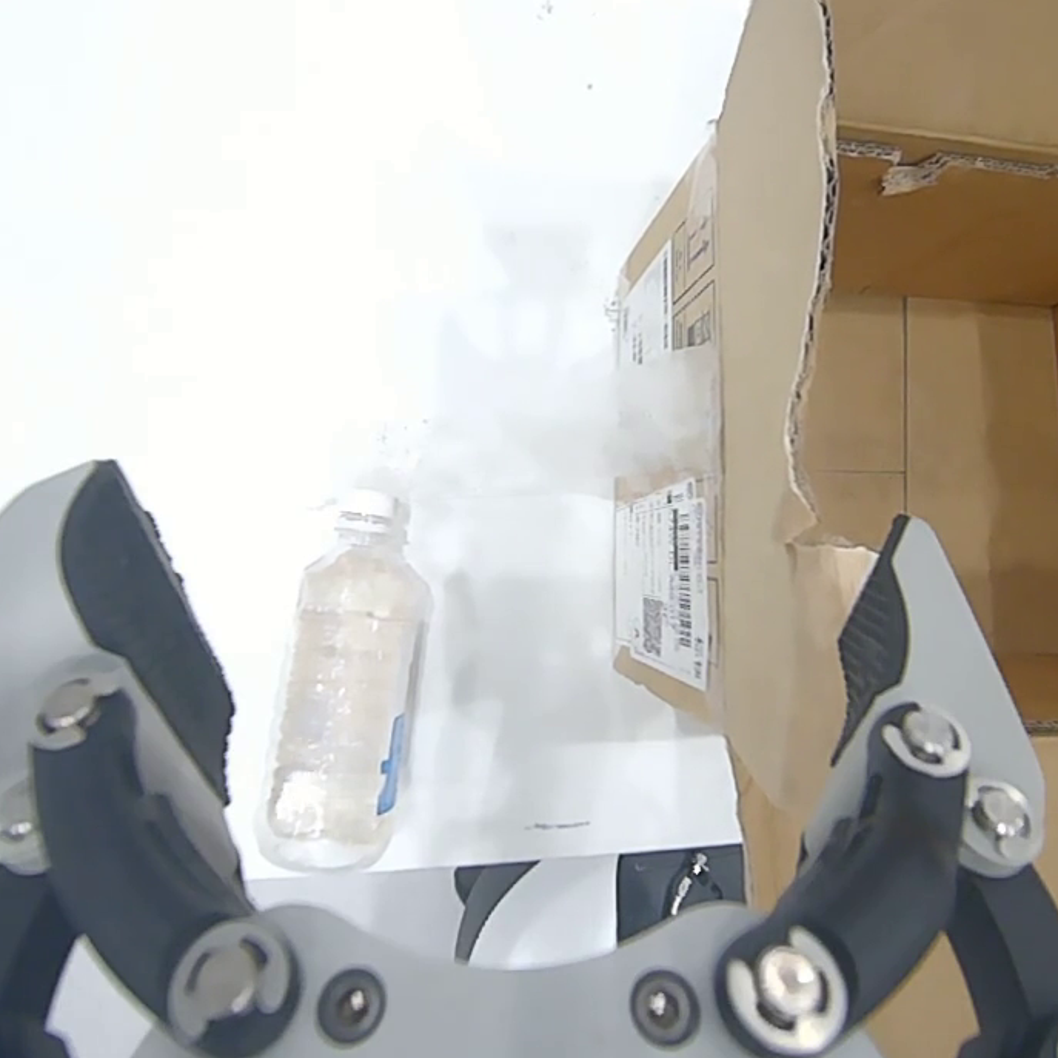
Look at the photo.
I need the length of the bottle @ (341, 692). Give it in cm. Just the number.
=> 18.4
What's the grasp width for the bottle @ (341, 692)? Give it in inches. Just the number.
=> 2.6
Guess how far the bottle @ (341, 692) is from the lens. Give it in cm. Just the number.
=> 35.3
